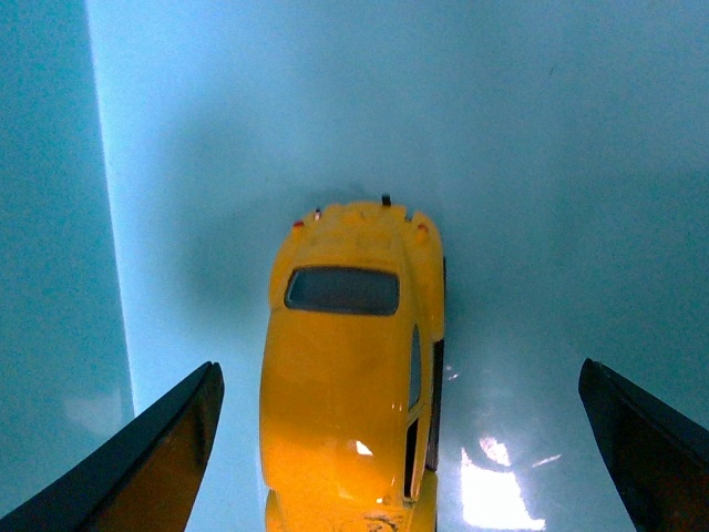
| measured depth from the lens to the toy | 9.2 centimetres |
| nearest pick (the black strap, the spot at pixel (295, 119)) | no black strap in this image |
